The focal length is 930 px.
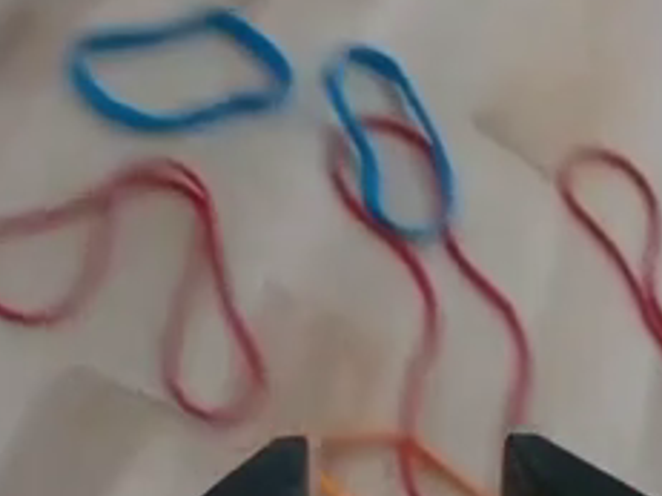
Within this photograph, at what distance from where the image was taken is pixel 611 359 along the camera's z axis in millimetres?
313

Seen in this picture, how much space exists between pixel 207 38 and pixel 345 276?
3.64 inches

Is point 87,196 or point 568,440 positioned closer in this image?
point 87,196

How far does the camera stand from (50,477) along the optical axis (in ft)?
0.77

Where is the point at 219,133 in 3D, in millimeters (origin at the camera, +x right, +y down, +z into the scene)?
(-36, -36, 298)

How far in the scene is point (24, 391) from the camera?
0.797ft

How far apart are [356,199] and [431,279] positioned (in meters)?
0.04

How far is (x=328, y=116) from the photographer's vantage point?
0.32m

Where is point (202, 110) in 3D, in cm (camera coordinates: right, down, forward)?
(-4.1, -4.3, 29.8)

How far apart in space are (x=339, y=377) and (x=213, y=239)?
56mm

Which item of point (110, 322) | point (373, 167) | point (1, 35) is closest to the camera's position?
point (110, 322)

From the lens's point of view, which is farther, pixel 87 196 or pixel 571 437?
pixel 571 437

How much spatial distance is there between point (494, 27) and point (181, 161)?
0.14 m

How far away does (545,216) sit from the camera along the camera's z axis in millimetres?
330

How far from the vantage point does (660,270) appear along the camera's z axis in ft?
1.11

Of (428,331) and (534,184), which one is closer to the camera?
(428,331)

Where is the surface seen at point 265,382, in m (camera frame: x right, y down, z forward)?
(-0.019, 0.039, 0.267)

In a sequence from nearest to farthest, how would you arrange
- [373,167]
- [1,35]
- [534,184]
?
[1,35], [373,167], [534,184]

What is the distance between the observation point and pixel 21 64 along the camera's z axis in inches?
11.18

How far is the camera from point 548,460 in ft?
0.32

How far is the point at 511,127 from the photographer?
0.34 m

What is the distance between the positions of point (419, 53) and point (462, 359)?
117mm

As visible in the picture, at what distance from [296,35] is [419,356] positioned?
120mm
